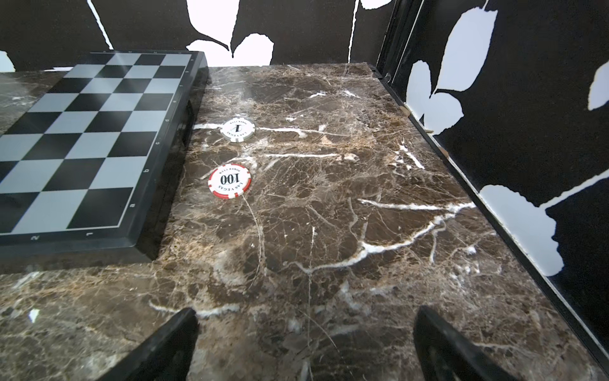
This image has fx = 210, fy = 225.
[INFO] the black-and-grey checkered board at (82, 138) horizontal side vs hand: Left.
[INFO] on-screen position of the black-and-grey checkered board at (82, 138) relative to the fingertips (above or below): Above.
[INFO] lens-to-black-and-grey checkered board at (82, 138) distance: 183mm.
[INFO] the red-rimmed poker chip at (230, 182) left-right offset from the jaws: 70mm left.
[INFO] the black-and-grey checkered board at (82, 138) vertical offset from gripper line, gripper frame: 46mm up.
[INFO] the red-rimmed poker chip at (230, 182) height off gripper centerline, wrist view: 7mm up.
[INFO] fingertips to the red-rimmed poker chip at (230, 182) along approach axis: 124mm.
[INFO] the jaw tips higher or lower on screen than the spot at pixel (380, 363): Higher.
